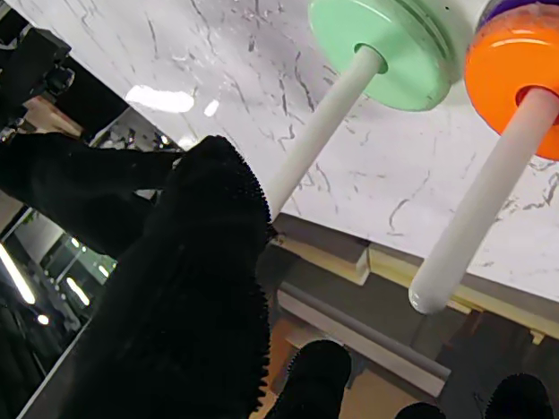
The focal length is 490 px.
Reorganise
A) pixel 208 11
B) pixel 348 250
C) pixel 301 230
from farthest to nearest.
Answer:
pixel 301 230 > pixel 348 250 > pixel 208 11

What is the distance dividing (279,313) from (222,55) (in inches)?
25.51

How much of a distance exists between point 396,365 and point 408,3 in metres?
0.693

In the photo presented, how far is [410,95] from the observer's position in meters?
0.184

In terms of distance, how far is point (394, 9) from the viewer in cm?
15.7

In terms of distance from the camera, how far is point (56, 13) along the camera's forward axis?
2.082ft

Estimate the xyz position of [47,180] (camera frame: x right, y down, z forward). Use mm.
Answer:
(-135, -16, 327)

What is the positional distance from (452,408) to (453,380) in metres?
0.041

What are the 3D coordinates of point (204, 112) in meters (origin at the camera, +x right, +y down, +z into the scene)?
(-0.081, -0.109, 0.601)

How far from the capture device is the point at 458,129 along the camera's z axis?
0.904ft

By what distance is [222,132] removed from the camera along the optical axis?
2.036 feet

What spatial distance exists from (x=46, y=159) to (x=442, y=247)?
0.924 ft

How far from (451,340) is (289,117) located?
46.6cm

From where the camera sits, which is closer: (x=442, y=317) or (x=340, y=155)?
(x=340, y=155)

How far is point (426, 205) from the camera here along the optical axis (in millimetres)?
400

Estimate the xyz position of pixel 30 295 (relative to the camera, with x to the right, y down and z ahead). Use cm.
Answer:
(-230.3, 84.3, 512.2)

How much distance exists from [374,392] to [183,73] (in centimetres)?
54.5

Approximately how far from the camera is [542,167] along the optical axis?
0.801ft

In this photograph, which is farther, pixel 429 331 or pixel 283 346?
pixel 283 346

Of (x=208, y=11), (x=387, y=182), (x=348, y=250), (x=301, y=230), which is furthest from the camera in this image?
(x=301, y=230)

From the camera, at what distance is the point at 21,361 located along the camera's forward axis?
4808 mm

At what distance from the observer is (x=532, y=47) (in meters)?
0.109

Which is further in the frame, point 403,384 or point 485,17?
point 403,384
